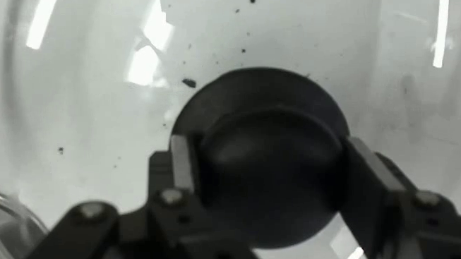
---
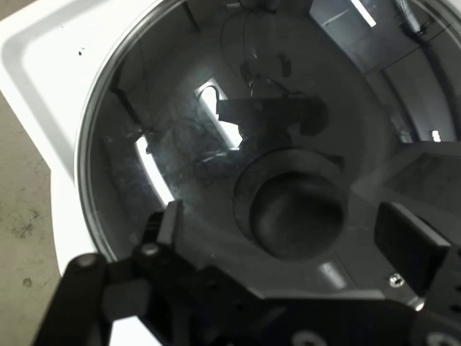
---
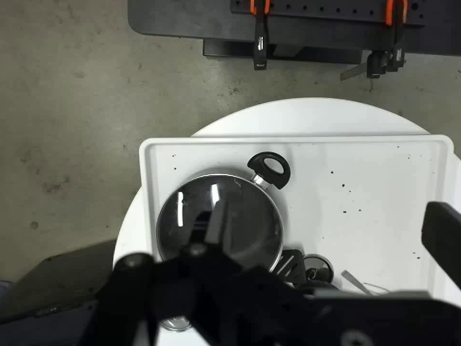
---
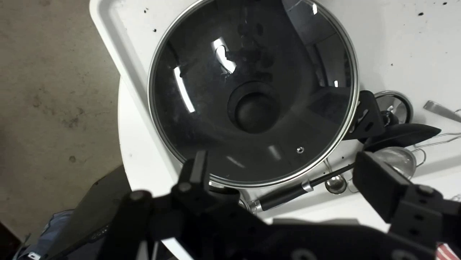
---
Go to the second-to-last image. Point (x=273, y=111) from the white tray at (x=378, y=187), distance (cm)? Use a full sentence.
distance from point (x=273, y=111) to the white tray at (x=378, y=187) is roughly 26.9 cm
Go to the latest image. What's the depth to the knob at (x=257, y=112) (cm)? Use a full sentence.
From where the picture was taken, the knob at (x=257, y=112) is about 26.5 cm away.
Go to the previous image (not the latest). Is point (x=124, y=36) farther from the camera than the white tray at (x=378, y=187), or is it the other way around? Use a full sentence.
Measured from the camera, the farther of point (x=124, y=36) and the white tray at (x=378, y=187) is point (x=124, y=36).
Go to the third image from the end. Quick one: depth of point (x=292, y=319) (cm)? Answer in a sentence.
The distance between the camera and point (x=292, y=319) comes out to 8.0 cm.
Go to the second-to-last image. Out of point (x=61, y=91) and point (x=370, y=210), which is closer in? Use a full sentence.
Weighing point (x=61, y=91) against point (x=370, y=210) for camera distance, the nearer is point (x=370, y=210).
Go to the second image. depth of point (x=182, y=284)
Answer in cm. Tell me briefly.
The distance between the lens and point (x=182, y=284) is 9.2 cm.
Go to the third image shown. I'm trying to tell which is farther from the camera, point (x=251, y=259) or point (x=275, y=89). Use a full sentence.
Of point (x=251, y=259) and point (x=275, y=89), the one farther from the camera is point (x=275, y=89).
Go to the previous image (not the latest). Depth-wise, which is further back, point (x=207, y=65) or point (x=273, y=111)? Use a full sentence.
Seen from the camera, of point (x=207, y=65) and point (x=273, y=111) the further one is point (x=207, y=65).
